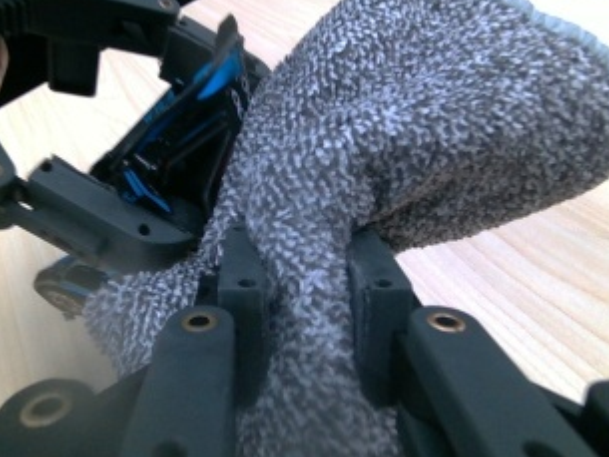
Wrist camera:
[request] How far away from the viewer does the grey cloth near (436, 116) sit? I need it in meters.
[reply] 0.084 meters
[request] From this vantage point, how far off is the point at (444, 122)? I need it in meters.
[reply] 0.084 meters
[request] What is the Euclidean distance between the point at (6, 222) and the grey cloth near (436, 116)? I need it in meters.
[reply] 0.100 meters
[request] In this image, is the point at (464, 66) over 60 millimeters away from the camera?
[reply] Yes
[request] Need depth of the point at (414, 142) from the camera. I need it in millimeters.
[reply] 84 millimeters
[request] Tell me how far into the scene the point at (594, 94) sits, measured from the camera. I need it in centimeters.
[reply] 8.3 centimeters
